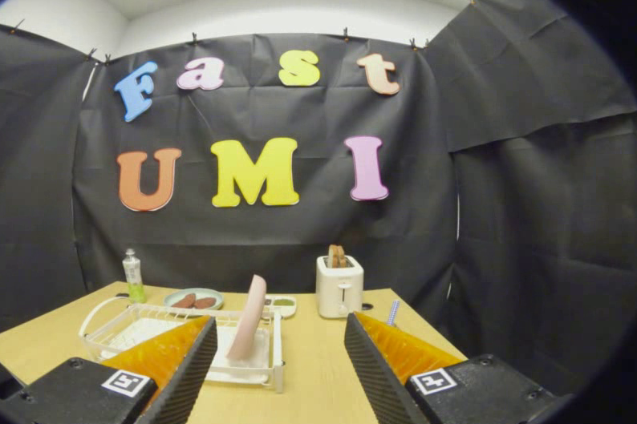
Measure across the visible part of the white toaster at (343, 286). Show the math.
Physical size ≈ 13.1 cm
Opposite edges: (316, 286), (363, 286)
Size in pixels = 363 - 316 = 47 px
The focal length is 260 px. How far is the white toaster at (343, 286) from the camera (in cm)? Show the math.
Distance = focal length × physical size / size in pixels = 260 × 13.1 / 47 = 72.5 cm
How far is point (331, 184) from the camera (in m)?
1.03
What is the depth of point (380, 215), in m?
1.04
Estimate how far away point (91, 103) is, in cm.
93.3
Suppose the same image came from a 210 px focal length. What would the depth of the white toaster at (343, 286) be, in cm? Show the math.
Distance = focal length × physical size / size in pixels = 210 × 13.1 / 47 = 58.5 cm
